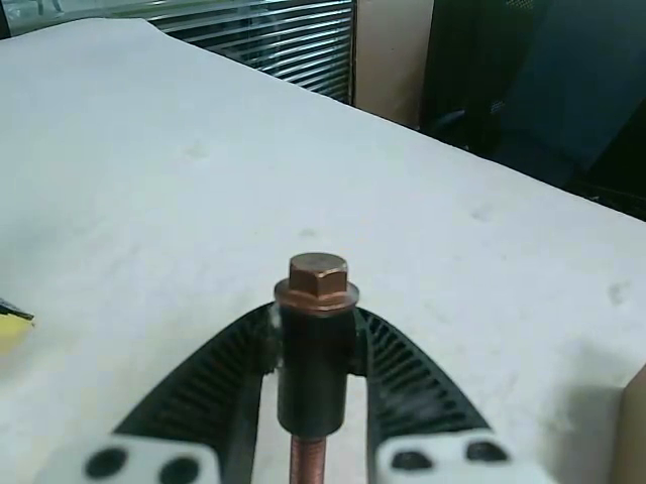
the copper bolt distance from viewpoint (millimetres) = 115
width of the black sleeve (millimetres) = 18
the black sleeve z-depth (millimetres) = 120
